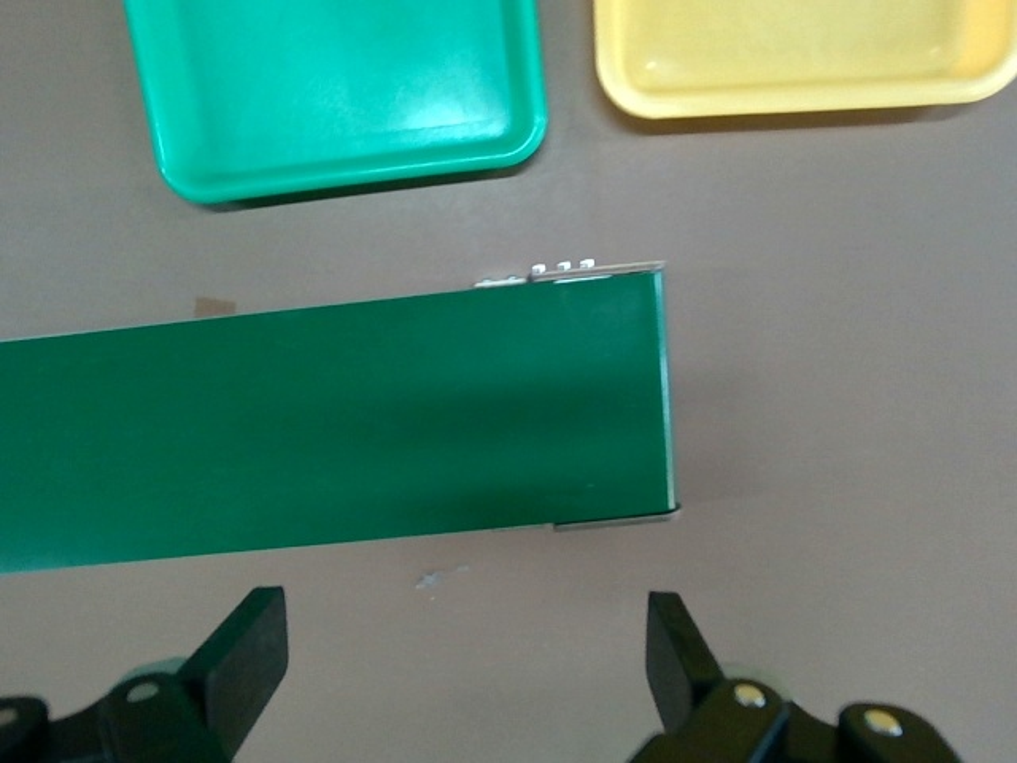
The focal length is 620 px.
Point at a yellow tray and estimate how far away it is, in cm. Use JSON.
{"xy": [672, 56], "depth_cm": 39.9}
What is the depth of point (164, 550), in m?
0.390
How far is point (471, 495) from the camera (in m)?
0.382
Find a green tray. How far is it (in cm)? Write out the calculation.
Location: (274, 99)
Edges: (145, 101), (544, 101)
Span in the image = 544 - 145 = 399 px
Physical span ≈ 25.3 cm
Depth = focal length · physical span / span in the image = 620 · 25.3 / 399 = 39.3 cm
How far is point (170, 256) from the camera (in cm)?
42.9
